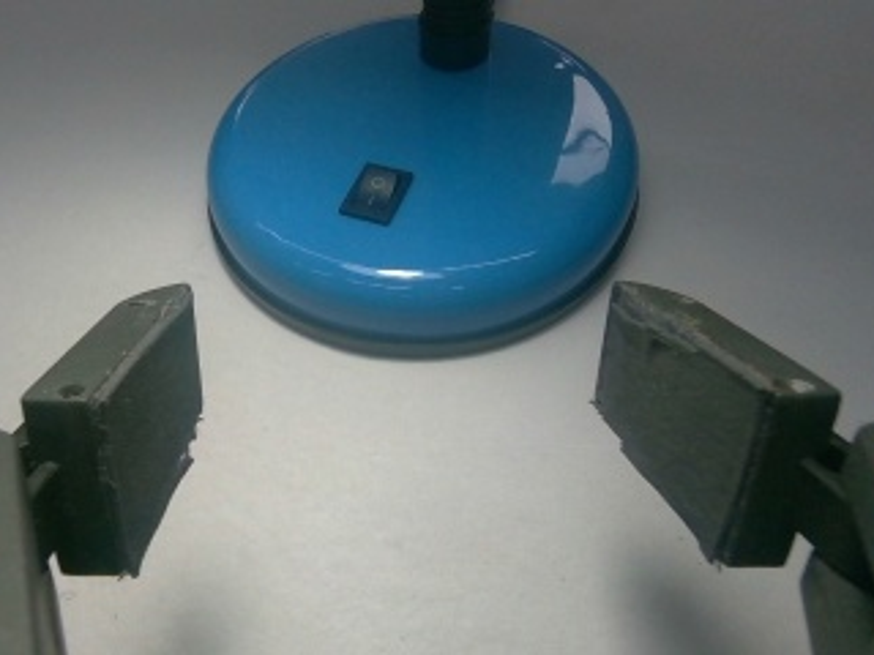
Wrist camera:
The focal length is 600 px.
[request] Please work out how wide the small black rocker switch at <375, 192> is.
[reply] 1.4 cm
